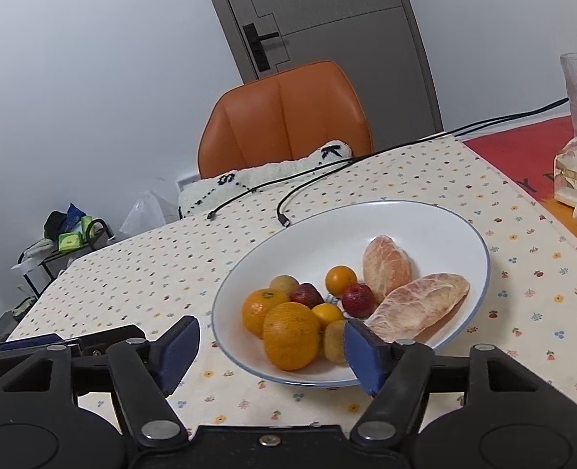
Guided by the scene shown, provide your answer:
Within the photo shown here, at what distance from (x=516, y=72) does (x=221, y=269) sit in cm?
106.1

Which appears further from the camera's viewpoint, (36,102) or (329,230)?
(36,102)

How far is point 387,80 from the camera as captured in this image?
5.223 ft

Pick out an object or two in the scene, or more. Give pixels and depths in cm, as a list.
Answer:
- small yellow-green fruit (284, 284): 28.8 cm
- white plate (431, 226): 28.6 cm

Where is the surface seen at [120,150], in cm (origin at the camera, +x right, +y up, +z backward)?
(-85.6, 43.3, -171.5)

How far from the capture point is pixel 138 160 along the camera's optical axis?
1744 mm

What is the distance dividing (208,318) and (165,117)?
1.567 meters

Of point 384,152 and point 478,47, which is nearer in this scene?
point 384,152

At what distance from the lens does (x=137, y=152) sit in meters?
1.724

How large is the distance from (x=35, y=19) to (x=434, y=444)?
2211mm

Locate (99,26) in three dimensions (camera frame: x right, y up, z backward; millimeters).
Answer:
(-914, 1026, -1424)

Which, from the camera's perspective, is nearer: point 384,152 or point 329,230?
point 329,230

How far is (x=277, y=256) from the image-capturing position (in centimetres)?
33.2

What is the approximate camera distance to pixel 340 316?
0.237 metres

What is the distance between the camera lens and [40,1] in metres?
1.308

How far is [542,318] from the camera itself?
7.77 inches

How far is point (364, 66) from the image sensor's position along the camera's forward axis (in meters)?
1.563

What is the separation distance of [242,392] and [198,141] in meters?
1.632
